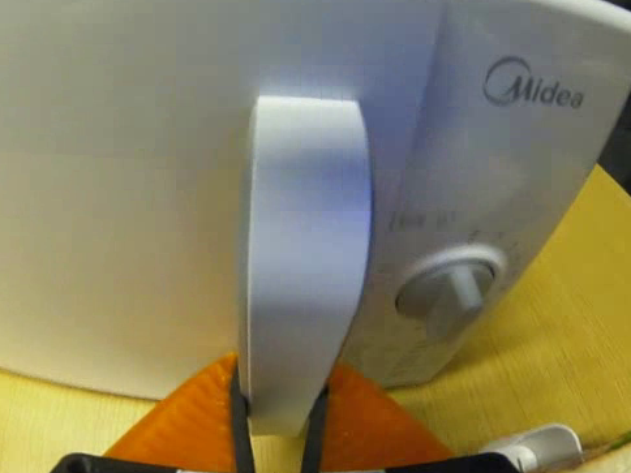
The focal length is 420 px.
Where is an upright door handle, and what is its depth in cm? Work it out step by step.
Location: (299, 232)
Endpoints: (245, 263), (366, 269)
Size in pixels = √((366 − 245)² + (269 − 263)²) = 121 px
Real size ≈ 2.0 cm
Depth = focal length × real size / size in pixels = 420 × 2.0 / 121 = 6.9 cm
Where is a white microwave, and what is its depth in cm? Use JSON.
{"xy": [98, 153], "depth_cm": 8.5}
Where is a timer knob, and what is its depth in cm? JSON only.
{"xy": [447, 292], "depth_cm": 12.0}
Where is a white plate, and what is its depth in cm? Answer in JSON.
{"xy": [540, 444], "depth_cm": 16.4}
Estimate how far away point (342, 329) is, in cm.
7.3
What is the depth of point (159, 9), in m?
0.066
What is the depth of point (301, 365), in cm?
8.4
